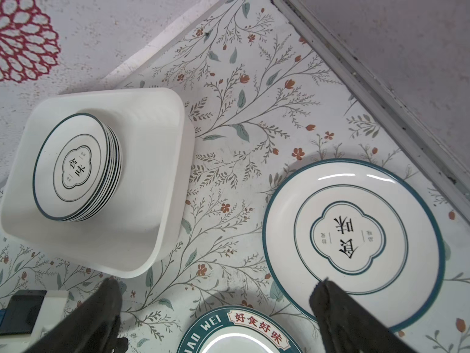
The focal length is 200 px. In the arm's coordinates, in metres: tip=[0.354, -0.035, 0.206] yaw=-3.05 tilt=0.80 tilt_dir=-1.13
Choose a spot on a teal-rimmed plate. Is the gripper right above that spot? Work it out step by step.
Teal-rimmed plate: at (234, 335)
Where the gripper would land: (268, 261)
Error right in the image ≈ -0.050 m
Error up in the image ≈ -0.087 m
Image right, in the arm's axes = (cos(yaw), sin(yaw)) = (cos(-3.05), sin(-3.05)) = (-0.996, -0.091)
Image up, in the arm's axes = (-sin(yaw), cos(yaw)) = (0.091, -0.996)
Move = error right × image right + error up × image up = -0.050 × (-0.996, -0.091) + (-0.087) × (0.091, -0.996) = (0.042, 0.091) m
Goal = tip + move = (0.354, -0.035) + (0.042, 0.091) = (0.396, 0.056) m
Length of the move = √(0.042² + 0.091²) = 0.100 m
Lined up (within 0.02 m)? 0.100 ≥ 0.02, so no
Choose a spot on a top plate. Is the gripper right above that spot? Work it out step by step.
Top plate: at (351, 229)
Where the gripper would land: (268, 261)
Error right in the image ≈ 0.100 m
Error up in the image ≈ 0.037 m
Image right, in the arm's axes = (cos(yaw), sin(yaw)) = (cos(-3.05), sin(-3.05)) = (-0.996, -0.091)
Image up, in the arm's axes = (-sin(yaw), cos(yaw)) = (0.091, -0.996)
Move = error right × image right + error up × image up = 0.100 × (-0.996, -0.091) + 0.037 × (0.091, -0.996) = (-0.096, -0.046) m
Goal = tip + move = (0.354, -0.035) + (-0.096, -0.046) = (0.258, -0.081) m
Length of the move = √((-0.096)² + (-0.046)²) = 0.106 m
Lined up (within 0.02 m)? 0.106 ≥ 0.02, so no
